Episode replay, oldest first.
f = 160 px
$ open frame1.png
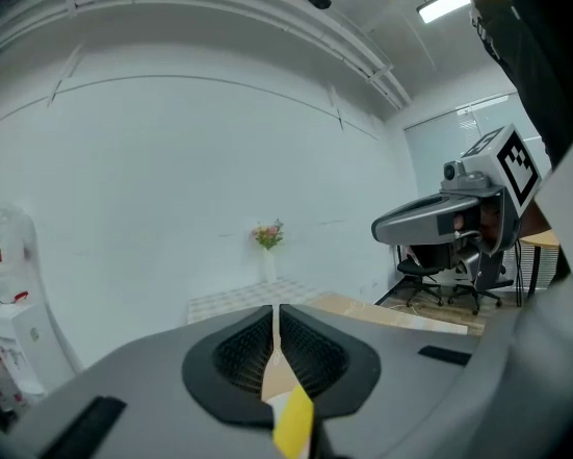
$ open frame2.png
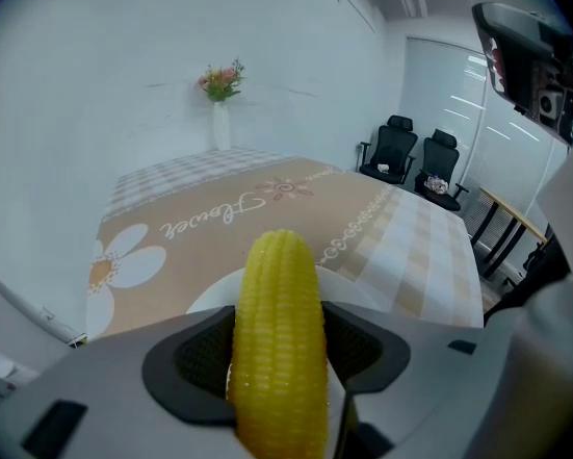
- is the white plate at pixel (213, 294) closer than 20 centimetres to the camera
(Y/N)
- Y
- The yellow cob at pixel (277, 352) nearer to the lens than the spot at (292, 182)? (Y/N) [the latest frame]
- Y
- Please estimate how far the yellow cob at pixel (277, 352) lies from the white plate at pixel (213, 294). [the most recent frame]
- Close to 8.2 centimetres.
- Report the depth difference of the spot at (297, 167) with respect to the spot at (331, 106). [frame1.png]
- Looks like -40.4 centimetres.
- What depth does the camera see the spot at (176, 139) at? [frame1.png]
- About 69.1 centimetres.
